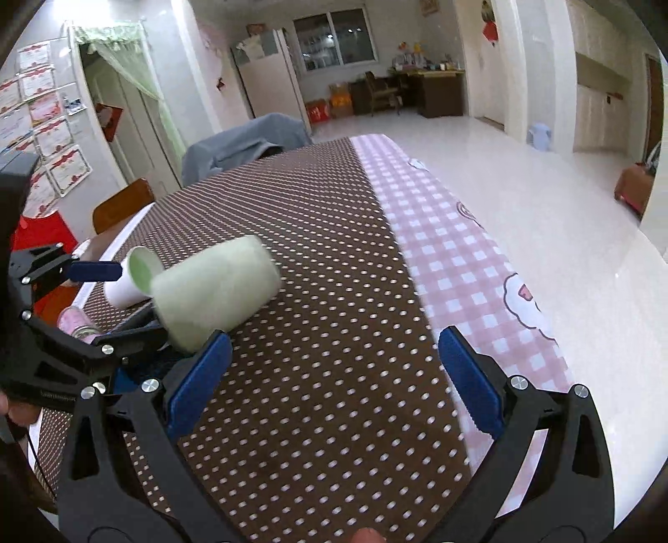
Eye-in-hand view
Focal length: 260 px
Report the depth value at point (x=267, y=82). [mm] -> Seen from the camera, point (x=267, y=82) lies at a depth of 2842 mm.
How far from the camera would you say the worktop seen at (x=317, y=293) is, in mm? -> The camera is separated from the worktop seen at (x=317, y=293) by 234 mm.
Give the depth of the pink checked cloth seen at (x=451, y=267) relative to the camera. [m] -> Measured from the camera, the pink checked cloth seen at (x=451, y=267) is 0.220 m away.
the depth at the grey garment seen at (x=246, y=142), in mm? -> The grey garment seen at (x=246, y=142) sits 792 mm from the camera.
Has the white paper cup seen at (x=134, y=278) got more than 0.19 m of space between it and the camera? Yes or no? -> Yes.
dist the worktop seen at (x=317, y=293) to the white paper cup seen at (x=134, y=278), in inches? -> A straight line from the worktop seen at (x=317, y=293) to the white paper cup seen at (x=134, y=278) would be 9.2 in long.
